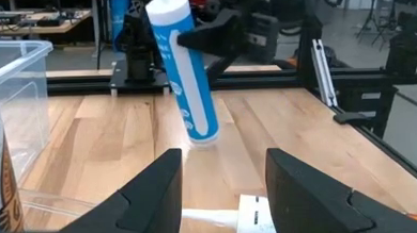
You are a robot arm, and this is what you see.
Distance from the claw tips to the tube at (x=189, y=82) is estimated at 12.3 inches.
